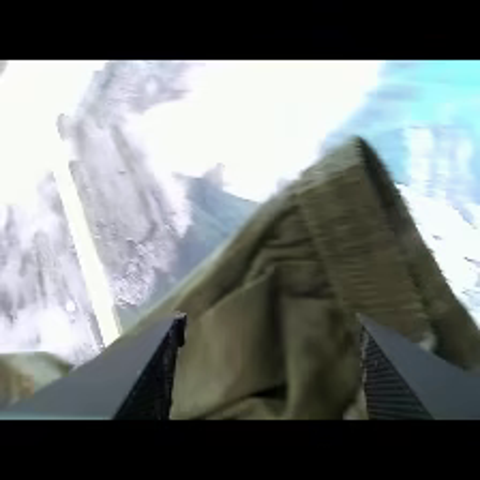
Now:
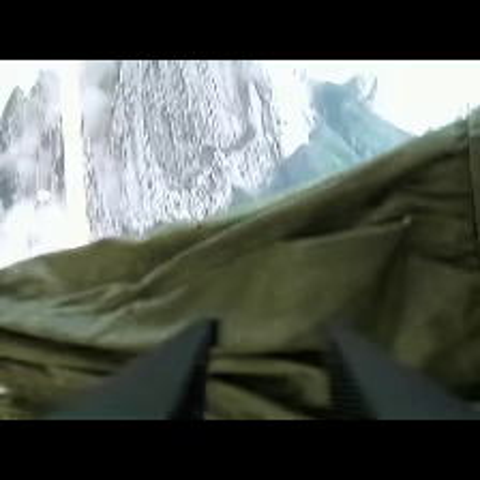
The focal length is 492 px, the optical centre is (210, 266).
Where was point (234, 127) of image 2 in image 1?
[143, 224]
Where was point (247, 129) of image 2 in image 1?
[152, 224]
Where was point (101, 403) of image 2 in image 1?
on the gripper
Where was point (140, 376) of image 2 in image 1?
on the gripper
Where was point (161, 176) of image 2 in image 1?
[103, 275]
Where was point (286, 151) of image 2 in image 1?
[180, 233]
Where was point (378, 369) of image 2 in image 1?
on the gripper
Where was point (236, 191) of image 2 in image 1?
[155, 272]
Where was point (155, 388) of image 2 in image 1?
on the gripper
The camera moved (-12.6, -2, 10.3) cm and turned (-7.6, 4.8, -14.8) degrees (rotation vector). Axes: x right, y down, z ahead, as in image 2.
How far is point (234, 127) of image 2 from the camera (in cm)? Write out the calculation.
Match in image 1: (143, 224)
Lens distortion: small
Without the rotation = (143, 224) rotated by (7.6, -4.8, 14.8) degrees = (121, 135)
Disparity in x = 121 - 234 = -113 px
Pixels from centre = 121 - 210 = -89 px
Depth = (focal length * move right - pixels from centre * move ahead) / disparity = (492 * (-12.6) - (-89) * 10.3) / (-113) = (-6199.2 - (-916.7)) / (-113) = -5282.5 / (-113) = 46.7 cm
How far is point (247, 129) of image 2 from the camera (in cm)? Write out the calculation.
Match in image 1: (152, 224)
Lens distortion: small
Without the rotation = (152, 224) rotated by (7.6, -4.8, 14.8) degrees = (130, 137)
Disparity in x = 130 - 247 = -117 px
Pixels from centre = 130 - 210 = -80 px
Depth = (focal length * move right - pixels from centre * move ahead) / disparity = (492 * (-12.6) - (-80) * 10.3) / (-117) = (-6199.2 - (-824)) / (-117) = -5375.2 / (-117) = 45.9 cm
